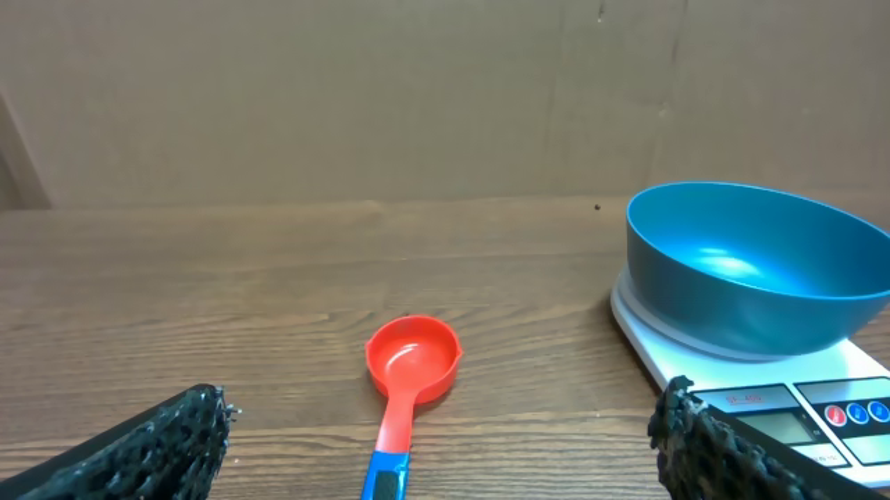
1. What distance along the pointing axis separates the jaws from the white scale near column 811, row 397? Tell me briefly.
About 14.5 cm.
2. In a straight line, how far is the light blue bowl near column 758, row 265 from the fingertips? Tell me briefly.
The light blue bowl is 38.1 cm away.
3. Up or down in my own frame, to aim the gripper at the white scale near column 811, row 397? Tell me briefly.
Go down.
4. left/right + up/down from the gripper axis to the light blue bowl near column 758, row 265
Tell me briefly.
The gripper should go 26.0 cm right and 10.3 cm down.
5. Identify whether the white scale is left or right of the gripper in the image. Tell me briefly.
Looks like right.
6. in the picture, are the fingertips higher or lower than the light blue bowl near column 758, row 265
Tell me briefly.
The fingertips are lower in the picture.
